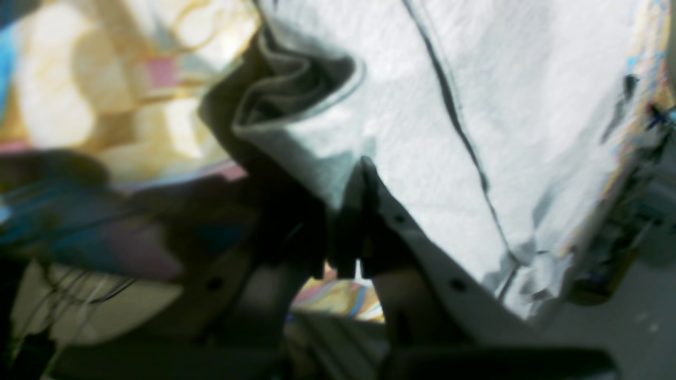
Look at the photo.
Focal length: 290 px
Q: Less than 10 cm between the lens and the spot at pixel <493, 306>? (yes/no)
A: Yes
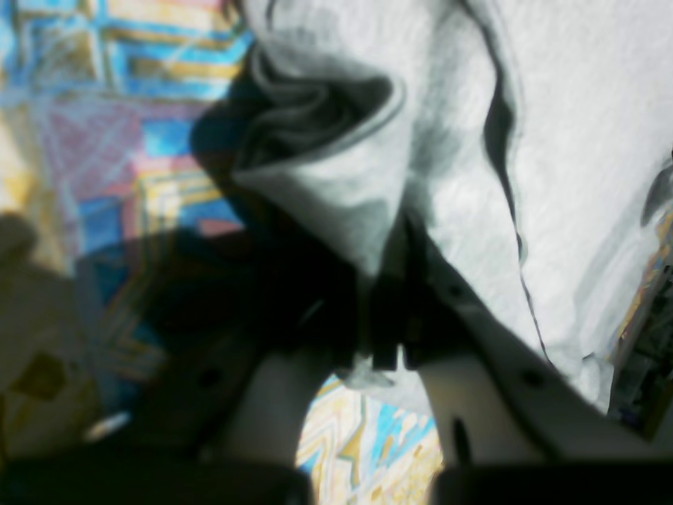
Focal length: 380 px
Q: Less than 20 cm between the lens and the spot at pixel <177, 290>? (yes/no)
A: Yes
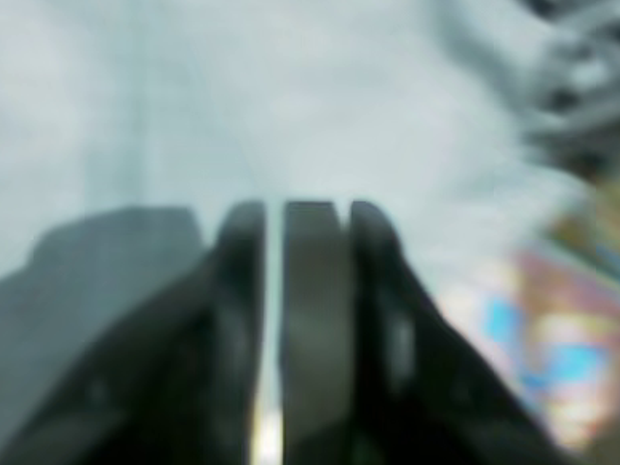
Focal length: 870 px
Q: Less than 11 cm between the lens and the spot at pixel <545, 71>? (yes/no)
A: No
